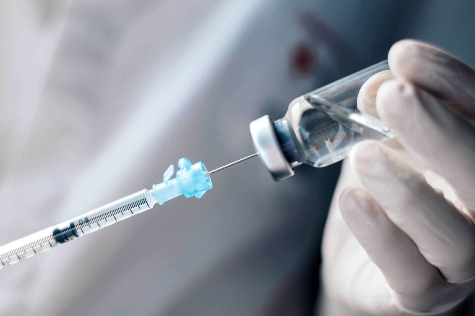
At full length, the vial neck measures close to 1.6 cm.
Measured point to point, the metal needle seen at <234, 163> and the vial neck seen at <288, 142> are 2.0 cm apart.
